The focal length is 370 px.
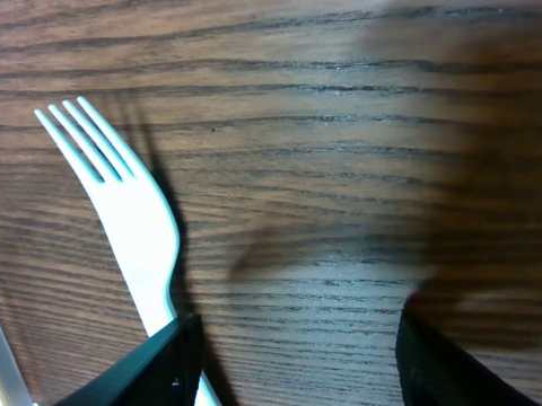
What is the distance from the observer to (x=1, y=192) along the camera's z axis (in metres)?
0.131

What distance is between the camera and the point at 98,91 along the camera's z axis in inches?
3.98

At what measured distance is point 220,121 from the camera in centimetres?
9.1

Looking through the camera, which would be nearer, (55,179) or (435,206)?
(435,206)

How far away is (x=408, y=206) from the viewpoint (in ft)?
0.269

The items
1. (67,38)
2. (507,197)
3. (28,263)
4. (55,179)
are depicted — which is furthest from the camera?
(28,263)

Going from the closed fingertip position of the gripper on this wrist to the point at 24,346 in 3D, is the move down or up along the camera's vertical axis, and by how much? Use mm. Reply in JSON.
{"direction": "down", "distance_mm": 28}

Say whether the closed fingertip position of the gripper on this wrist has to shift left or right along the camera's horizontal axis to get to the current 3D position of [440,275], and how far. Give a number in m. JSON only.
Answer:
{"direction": "right", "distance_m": 0.035}

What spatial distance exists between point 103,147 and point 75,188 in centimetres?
2.6

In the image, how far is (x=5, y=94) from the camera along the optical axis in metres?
0.114

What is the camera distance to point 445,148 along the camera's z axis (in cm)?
7.4

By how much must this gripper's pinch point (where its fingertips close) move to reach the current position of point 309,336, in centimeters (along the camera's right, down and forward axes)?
(0.5, 0.4, 1.1)

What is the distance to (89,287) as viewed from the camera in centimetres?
13.3

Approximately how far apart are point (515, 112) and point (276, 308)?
0.253 ft

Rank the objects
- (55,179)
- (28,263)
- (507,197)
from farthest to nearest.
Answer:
(28,263), (55,179), (507,197)

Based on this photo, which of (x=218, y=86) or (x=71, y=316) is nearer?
(x=218, y=86)

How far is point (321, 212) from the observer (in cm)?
9.0

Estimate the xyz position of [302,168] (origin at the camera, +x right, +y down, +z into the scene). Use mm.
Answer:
(8, -8, 88)

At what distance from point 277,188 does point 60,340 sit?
0.394ft

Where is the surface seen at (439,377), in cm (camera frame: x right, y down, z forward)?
(3.2, 3.3, 6.6)

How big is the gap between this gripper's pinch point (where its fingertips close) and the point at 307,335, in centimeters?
1.3

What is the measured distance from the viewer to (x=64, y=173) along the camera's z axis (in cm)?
11.7

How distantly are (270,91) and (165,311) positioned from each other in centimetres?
7.1

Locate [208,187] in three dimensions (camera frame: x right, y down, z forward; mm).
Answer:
(-17, -4, 100)

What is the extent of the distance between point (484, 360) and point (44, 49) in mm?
142
